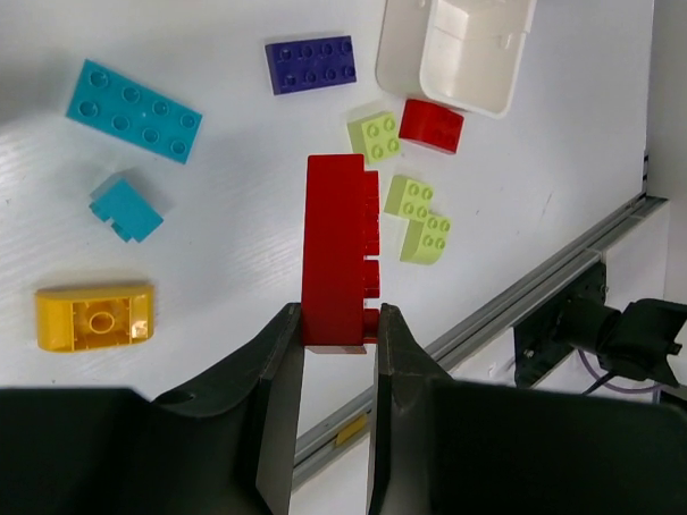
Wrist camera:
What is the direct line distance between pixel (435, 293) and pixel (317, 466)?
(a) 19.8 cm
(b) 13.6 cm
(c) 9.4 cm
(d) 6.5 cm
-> (a)
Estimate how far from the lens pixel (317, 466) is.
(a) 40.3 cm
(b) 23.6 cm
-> (a)
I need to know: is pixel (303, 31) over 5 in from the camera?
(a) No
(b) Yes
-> (b)
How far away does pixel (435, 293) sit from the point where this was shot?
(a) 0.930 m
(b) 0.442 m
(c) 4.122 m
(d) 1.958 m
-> (b)
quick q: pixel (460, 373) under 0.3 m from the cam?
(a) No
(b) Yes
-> (a)
